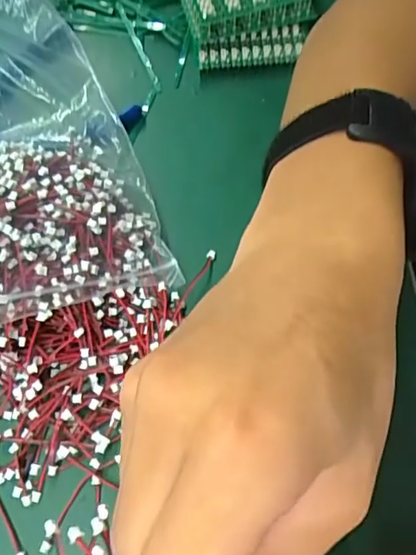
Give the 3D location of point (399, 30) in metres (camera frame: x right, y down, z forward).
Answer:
(0.101, -0.131, 0.276)

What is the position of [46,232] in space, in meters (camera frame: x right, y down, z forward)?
(-0.087, -0.024, 0.284)

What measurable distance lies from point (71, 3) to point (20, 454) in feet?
1.091

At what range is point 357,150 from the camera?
0.639 feet

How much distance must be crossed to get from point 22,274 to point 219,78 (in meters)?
0.198

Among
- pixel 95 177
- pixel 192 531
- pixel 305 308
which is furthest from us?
pixel 95 177

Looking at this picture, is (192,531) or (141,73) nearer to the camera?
(192,531)

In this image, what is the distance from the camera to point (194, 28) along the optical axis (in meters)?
0.366

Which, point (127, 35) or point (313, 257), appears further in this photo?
point (127, 35)

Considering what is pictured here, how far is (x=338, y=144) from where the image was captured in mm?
199

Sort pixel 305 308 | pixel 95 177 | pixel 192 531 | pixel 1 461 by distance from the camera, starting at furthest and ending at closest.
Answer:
pixel 95 177, pixel 1 461, pixel 305 308, pixel 192 531

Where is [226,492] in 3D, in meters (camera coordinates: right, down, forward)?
(0.004, 0.046, 0.117)

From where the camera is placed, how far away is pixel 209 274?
31.5 cm

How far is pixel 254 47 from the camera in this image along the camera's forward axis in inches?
14.36

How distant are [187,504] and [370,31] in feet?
0.855

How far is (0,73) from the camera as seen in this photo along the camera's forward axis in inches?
11.61

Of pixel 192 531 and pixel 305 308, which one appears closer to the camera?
pixel 192 531

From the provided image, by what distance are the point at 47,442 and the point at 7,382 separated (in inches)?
1.47

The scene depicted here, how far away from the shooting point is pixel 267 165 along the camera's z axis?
22.2 cm

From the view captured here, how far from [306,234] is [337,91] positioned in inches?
7.09

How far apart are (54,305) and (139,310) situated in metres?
0.046

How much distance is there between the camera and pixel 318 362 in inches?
5.26

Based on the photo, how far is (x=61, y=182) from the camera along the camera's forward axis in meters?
0.295
